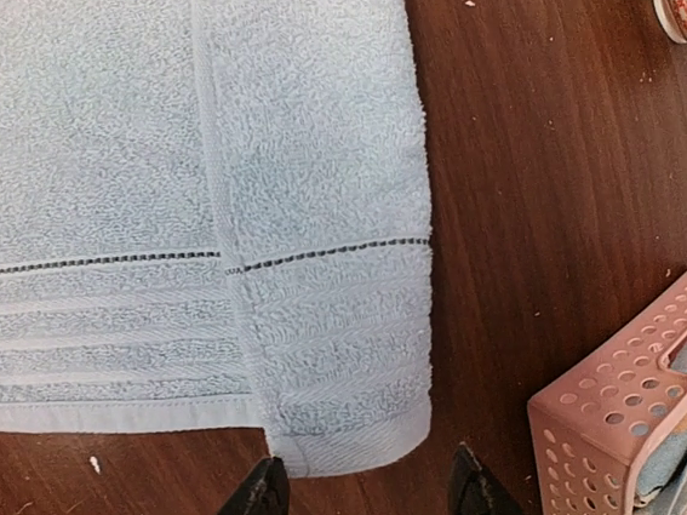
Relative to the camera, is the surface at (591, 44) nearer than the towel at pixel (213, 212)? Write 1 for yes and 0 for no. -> 0
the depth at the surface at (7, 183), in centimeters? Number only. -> 12.2
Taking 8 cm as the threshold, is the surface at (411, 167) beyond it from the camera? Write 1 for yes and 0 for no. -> 1
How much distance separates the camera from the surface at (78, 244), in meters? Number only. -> 0.133
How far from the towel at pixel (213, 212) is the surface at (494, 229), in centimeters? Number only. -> 12.3
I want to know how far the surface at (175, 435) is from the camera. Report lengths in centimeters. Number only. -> 15.0
